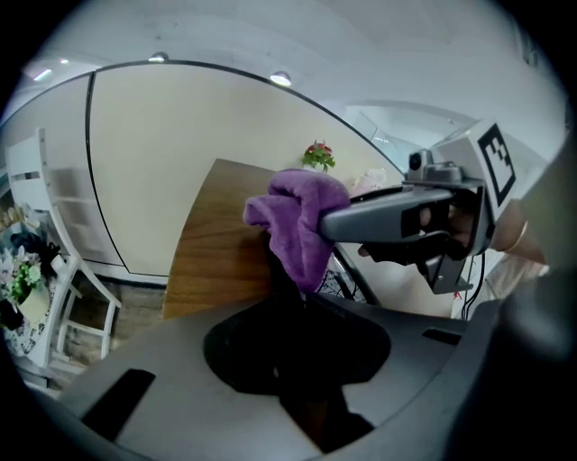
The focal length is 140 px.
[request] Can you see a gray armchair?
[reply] No.
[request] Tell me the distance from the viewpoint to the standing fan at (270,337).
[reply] Standing fan not visible.
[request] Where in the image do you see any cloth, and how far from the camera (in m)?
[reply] (303,221), 0.098 m
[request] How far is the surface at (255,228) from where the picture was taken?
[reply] 0.180 m.
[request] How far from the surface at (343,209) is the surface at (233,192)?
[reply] 0.207 m.
